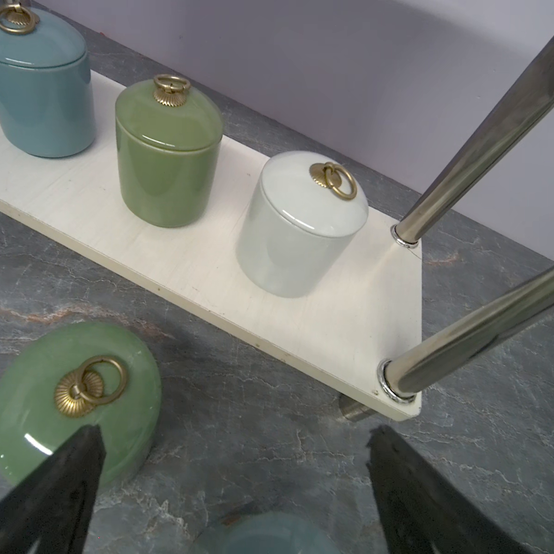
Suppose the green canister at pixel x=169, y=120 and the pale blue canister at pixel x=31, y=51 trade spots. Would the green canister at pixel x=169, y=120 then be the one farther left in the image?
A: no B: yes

B

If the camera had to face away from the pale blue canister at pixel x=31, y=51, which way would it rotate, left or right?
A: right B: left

A

